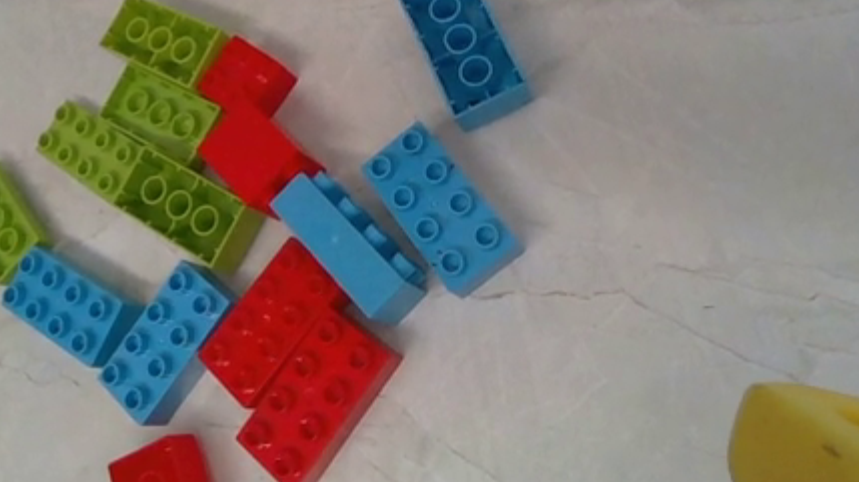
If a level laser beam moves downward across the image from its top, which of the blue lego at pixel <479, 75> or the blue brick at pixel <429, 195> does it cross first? the blue lego
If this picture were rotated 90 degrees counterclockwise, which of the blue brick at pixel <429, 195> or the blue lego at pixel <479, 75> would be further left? the blue lego
